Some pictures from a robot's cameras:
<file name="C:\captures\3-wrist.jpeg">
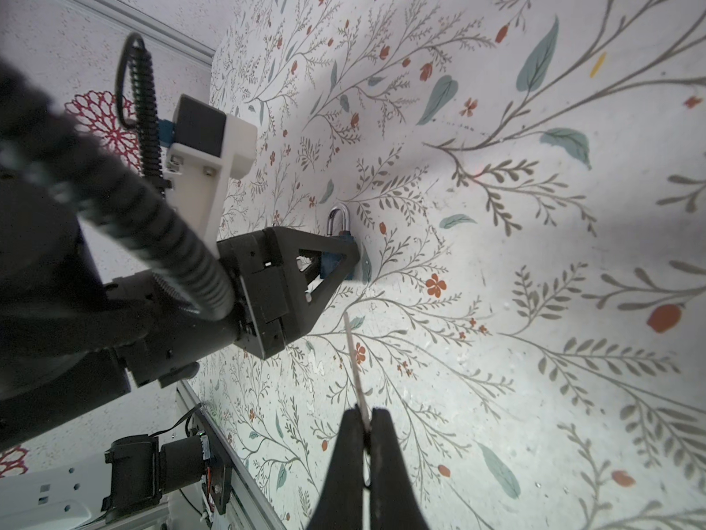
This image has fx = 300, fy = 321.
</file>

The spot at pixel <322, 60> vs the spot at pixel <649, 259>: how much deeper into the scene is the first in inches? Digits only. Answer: 8.0
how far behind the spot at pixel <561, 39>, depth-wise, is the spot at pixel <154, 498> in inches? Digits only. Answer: 11.4
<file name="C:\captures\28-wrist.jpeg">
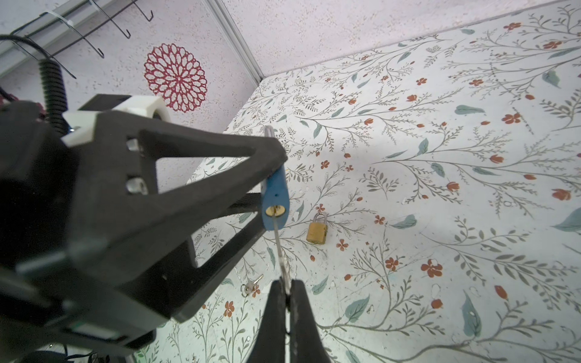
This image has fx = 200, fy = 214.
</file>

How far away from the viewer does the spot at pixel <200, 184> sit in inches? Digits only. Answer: 3.0
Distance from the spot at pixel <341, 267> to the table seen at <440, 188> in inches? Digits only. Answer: 5.8
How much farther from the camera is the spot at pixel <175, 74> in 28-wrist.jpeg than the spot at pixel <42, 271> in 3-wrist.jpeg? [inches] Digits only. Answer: 19.6
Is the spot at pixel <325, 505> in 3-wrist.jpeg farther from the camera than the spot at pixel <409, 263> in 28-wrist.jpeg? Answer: no
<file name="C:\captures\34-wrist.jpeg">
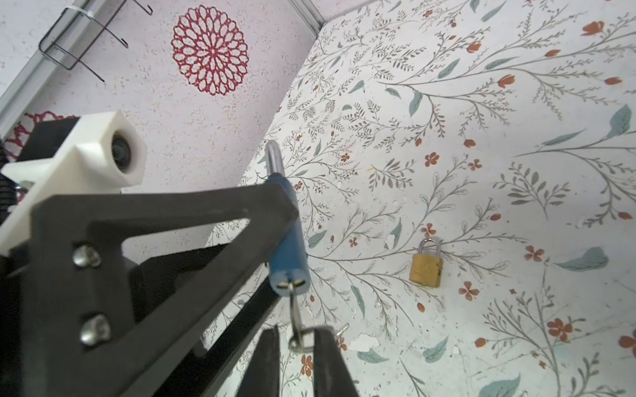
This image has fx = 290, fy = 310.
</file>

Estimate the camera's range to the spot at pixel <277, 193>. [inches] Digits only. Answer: 4.0
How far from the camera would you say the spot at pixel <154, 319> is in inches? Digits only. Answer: 3.0
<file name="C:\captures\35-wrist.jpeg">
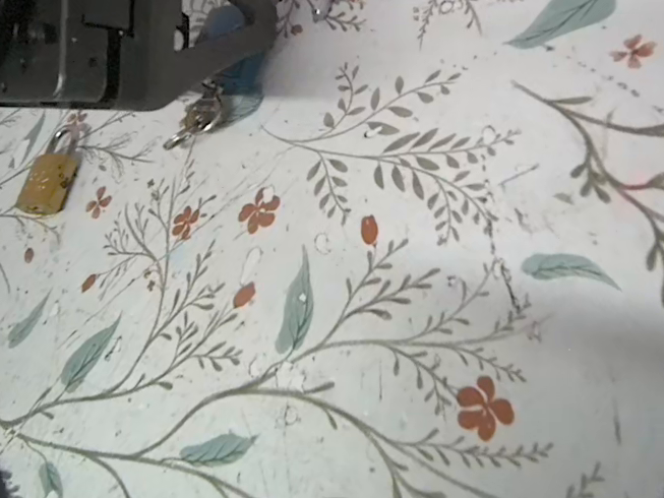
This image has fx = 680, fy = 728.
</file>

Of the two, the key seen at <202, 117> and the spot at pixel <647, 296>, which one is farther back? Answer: key seen at <202, 117>
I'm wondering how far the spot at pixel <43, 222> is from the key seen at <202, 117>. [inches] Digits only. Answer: 3.8
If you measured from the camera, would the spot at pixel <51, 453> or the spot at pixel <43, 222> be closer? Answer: spot at pixel <51, 453>
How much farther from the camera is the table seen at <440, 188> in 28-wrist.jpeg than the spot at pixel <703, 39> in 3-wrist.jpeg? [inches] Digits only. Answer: 5.5
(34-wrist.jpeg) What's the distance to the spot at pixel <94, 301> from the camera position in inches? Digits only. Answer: 2.9
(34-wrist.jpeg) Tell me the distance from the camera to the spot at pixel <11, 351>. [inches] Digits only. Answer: 2.7
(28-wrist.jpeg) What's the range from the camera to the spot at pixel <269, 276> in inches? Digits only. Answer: 11.1
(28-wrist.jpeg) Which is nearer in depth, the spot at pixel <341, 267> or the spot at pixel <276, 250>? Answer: spot at pixel <341, 267>
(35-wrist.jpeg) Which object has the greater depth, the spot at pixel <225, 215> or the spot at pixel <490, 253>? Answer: spot at pixel <225, 215>
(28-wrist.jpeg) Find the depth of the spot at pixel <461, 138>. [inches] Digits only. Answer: 10.3
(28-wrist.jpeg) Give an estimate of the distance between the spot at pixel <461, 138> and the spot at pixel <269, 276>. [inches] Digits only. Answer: 12.1
